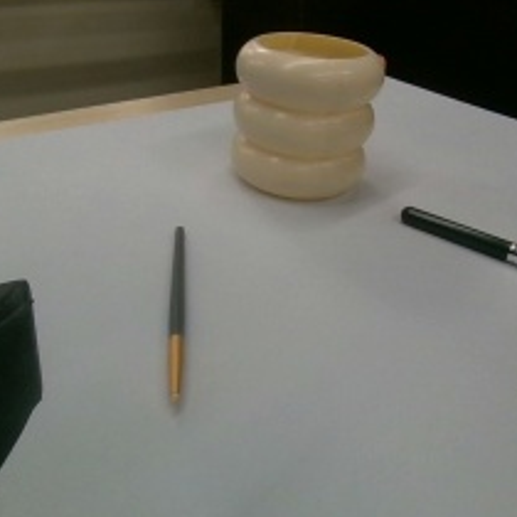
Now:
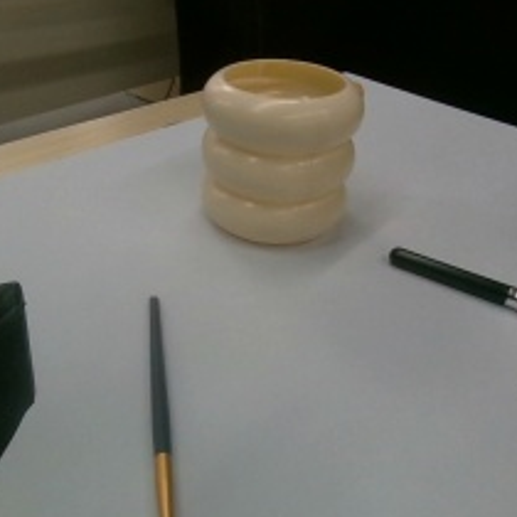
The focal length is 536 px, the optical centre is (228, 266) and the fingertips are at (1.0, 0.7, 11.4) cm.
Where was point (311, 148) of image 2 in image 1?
[333, 107]
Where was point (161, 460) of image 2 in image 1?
[174, 340]
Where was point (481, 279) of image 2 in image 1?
[485, 236]
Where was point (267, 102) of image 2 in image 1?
[295, 61]
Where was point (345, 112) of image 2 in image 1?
[366, 75]
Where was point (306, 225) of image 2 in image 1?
[326, 182]
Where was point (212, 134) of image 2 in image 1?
[245, 94]
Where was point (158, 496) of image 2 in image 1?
[169, 363]
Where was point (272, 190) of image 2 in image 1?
[296, 145]
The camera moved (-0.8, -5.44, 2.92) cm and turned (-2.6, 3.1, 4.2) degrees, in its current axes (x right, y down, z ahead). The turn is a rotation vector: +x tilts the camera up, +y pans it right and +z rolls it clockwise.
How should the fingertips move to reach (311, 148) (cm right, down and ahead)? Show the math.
Same point in image 1: (333, 107)
Lens distortion: small
Corrected for the turn = (333, 107) rotated by (2.6, -3.1, -4.2) degrees = (292, 75)
Parallax in y = 75 − 148 = -73 px
Pixels from centre = 75 − 266 = -191 px
Depth = (focal length × move down − pixels from centre × move ahead) / parallax = (536 × (-5.44) − (-191) × 2.92) / (-73) = (-2915.84 − (-557.72)) / (-73) = -2358.12 / (-73) = 32.3 cm
Right of the camera = (x − centre x) × depth / focal length = (311 − 228) × 32.3 / 536 = 5.0 cm
Down from the camera = (y − centre y) × depth / focal length = (148 − 266) × 32.3 / 536 = -7.1 cm
Offset = (right, down, depth) − fingertips = (5.0, -7.1, 32.3) − (1.0, 0.7, 11.4) = (4.0, -7.8, 20.9) cm
Between the fingers? no
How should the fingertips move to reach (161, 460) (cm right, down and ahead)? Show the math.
Same point in image 1: (174, 340)
Lens distortion: small
Corrected for the turn = (174, 340) rotated by (2.6, -3.1, -4.2) degrees = (150, 321)
Parallax in y = 321 − 460 = -139 px
Pixels from centre = 321 − 266 = 55 px
Depth = (focal length × move down − pixels from centre × move ahead) / parallax = (536 × (-5.44) − 55 × 2.92) / (-139) = (-2915.84 − 160.6) / (-139) = -3076.44 / (-139) = 22.1 cm
Right of the camera = (x − centre x) × depth / focal length = (161 − 228) × 22.1 / 536 = -2.8 cm
Down from the camera = (y − centre y) × depth / focal length = (460 − 266) × 22.1 / 536 = 8.0 cm
Offset = (right, down, depth) − fingertips = (-2.8, 8.0, 22.1) − (1.0, 0.7, 11.4) = (-3.8, 7.3, 10.7) cm
Between the fingers? no
